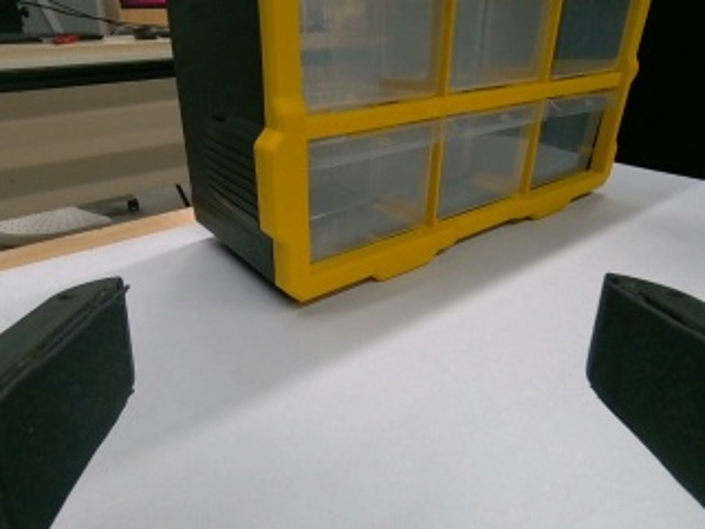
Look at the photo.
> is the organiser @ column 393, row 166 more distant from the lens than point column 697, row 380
yes
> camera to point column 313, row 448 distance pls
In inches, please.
8.3 in
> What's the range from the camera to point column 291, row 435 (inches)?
8.6 in
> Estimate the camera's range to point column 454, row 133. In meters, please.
0.341 m
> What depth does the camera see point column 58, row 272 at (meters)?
0.347 m
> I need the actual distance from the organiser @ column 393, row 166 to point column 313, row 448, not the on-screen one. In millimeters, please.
196 mm
